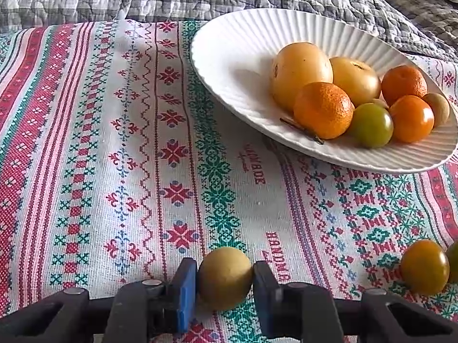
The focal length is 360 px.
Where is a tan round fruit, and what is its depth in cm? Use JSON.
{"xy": [225, 278], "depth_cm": 14.0}
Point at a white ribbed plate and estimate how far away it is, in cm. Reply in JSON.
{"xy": [234, 58], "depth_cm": 26.1}
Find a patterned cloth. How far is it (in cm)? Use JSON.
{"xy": [41, 169], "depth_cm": 18.9}
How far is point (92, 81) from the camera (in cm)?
25.1
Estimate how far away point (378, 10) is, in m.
0.361
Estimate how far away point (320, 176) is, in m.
0.220
